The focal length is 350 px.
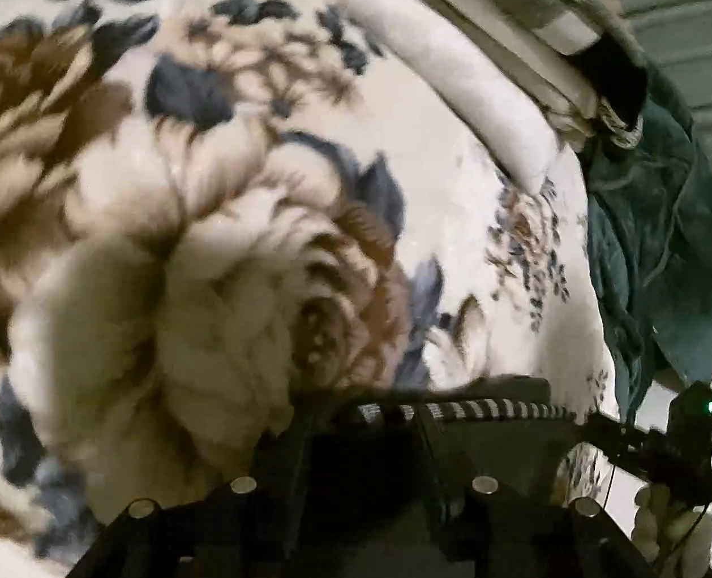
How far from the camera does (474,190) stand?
0.273 m

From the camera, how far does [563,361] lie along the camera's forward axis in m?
0.338

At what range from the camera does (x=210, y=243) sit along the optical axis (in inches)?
5.25

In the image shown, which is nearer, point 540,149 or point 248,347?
point 248,347

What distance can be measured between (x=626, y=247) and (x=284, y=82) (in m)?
0.612

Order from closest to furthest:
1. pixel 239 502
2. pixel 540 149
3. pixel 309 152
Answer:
pixel 239 502
pixel 309 152
pixel 540 149

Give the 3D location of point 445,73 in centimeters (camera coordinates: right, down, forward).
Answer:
(7.0, -17.7, 23.7)

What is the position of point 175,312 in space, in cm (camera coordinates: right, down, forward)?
(-6.9, 0.7, 12.0)

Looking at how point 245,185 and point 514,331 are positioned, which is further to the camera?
point 514,331

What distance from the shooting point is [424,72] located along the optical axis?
240 mm

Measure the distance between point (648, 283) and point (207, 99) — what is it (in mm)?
756

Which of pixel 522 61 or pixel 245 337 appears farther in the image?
pixel 522 61

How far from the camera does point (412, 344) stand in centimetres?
20.1

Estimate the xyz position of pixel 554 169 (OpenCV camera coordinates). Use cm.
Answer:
(27.5, -17.5, 41.4)

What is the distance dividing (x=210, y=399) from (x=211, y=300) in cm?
3.9

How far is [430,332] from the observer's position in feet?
0.695

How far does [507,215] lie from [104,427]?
0.337 m

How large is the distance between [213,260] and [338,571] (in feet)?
0.442

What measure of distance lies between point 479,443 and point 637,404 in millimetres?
678

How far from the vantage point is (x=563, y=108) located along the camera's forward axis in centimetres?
24.8

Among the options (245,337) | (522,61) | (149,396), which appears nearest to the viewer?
(149,396)

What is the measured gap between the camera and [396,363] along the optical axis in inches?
7.45

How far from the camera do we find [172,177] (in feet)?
0.407
